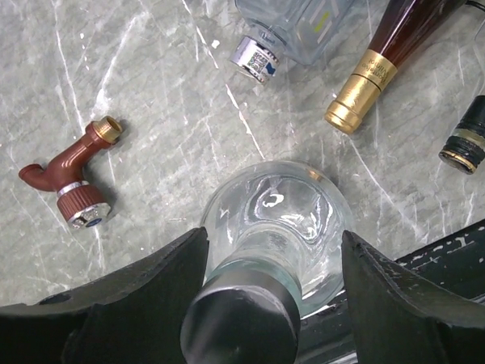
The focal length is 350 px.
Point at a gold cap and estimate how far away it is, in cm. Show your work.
Position in the image: (373, 73)
Opposite edges: (336, 127), (384, 56)
Apparent span = √((384 - 336)² + (127 - 56)²) = 86 px
Physical span ≈ 6.2 cm
Distance from the camera = focal length · physical span / apparent span = 350 · 6.2 / 86 = 25.2 cm
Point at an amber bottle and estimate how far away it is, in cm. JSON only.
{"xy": [414, 16], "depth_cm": 25.8}
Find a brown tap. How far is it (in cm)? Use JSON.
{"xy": [83, 206], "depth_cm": 30.7}
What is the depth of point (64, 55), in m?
0.328
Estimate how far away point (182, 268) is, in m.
0.113
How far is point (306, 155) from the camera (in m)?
0.323
